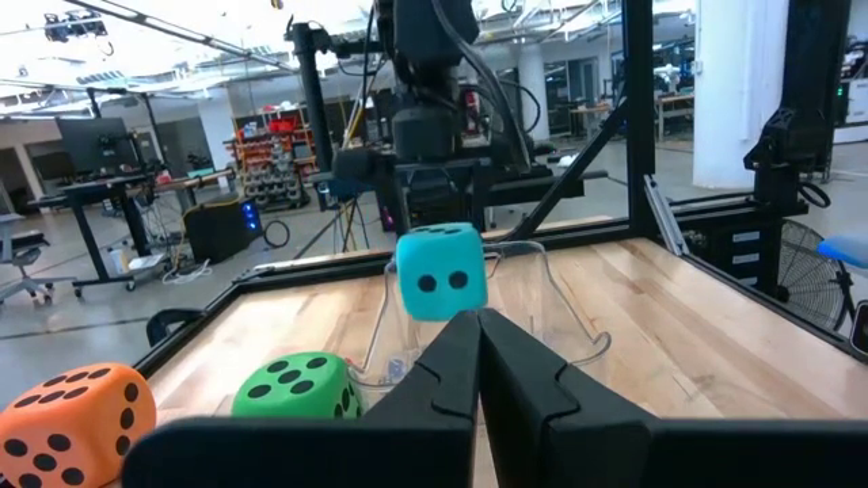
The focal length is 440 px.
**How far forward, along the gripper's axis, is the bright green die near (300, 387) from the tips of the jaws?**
Roughly 16.7 centimeters.

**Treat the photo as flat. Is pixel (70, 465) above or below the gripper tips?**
Below.

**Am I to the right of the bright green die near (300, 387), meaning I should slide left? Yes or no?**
yes

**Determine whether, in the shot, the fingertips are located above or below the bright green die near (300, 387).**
Above.

